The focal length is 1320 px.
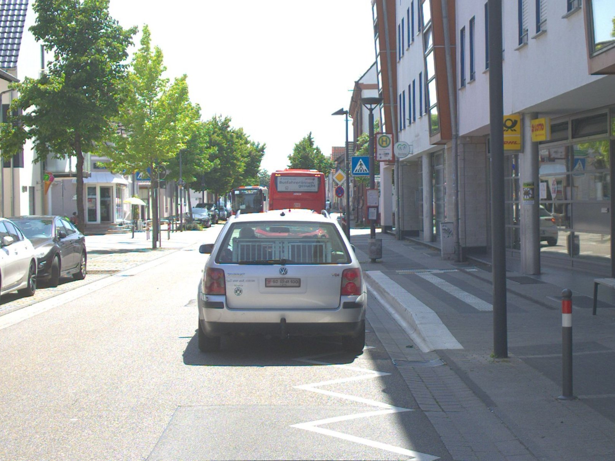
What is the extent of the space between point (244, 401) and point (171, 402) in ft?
1.88

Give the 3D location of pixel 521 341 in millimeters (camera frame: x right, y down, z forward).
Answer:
(2294, 1185, 14156)

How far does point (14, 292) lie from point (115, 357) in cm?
865

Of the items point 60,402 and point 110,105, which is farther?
point 110,105

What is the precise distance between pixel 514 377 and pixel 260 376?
2.29 meters

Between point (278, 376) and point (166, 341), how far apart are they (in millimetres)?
3265

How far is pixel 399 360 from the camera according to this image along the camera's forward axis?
1316cm

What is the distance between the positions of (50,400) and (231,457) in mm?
2957

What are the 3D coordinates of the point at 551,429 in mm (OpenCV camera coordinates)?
(1677, 1362, 9082)

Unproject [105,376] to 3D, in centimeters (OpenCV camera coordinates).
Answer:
(-182, 131, 1185)

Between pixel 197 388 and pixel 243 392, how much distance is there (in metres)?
0.45

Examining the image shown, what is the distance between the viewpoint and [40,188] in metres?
49.6

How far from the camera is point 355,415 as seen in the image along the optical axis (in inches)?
382

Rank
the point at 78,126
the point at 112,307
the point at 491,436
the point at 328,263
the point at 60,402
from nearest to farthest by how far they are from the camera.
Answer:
the point at 491,436, the point at 60,402, the point at 328,263, the point at 112,307, the point at 78,126

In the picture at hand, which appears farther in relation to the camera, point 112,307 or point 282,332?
point 112,307

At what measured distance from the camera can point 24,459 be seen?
26.4 ft

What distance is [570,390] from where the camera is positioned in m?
10.6

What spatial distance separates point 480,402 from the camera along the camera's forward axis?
10479mm

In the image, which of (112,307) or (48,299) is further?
(48,299)

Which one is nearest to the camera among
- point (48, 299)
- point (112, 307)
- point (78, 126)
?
point (112, 307)

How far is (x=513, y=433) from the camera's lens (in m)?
9.06

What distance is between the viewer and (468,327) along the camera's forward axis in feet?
51.3

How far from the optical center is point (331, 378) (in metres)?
11.7
